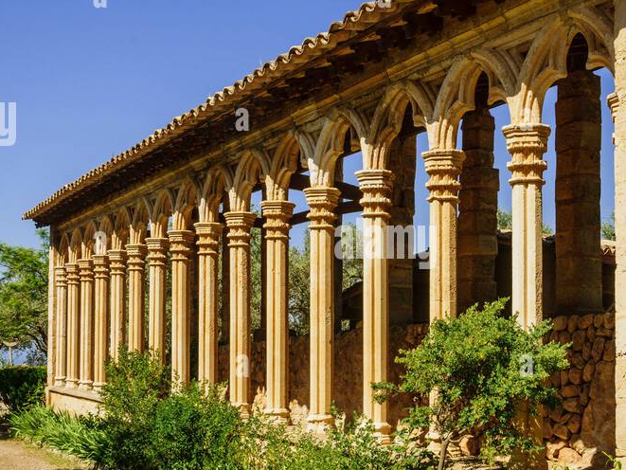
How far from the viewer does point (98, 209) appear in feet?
55.2

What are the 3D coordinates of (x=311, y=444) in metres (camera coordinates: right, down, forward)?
(-0.02, 1.98, 7.66)

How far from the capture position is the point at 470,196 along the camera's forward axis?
11.0 m

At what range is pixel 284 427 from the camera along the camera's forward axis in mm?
9208

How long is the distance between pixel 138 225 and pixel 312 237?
664 centimetres

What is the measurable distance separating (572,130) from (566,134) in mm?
85

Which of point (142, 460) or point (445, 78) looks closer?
point (445, 78)

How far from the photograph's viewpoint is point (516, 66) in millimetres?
6911

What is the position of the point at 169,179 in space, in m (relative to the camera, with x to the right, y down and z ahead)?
(-2.28, -0.88, 13.57)

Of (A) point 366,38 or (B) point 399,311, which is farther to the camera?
(B) point 399,311

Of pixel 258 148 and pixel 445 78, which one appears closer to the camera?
pixel 445 78

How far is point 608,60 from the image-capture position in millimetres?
6193

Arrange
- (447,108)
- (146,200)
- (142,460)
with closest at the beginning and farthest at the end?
(447,108), (142,460), (146,200)

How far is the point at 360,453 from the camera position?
6820mm

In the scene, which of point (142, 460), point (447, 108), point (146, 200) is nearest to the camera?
point (447, 108)

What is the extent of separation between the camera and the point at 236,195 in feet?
37.2

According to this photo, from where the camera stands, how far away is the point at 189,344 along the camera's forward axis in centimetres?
1327

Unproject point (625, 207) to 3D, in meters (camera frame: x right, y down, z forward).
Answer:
(2.15, -0.19, 5.51)

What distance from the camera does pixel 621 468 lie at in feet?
17.3

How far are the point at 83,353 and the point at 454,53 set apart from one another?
12.4 m

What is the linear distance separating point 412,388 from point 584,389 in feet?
8.67

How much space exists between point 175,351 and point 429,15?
739 cm

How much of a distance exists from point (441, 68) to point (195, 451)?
519 cm
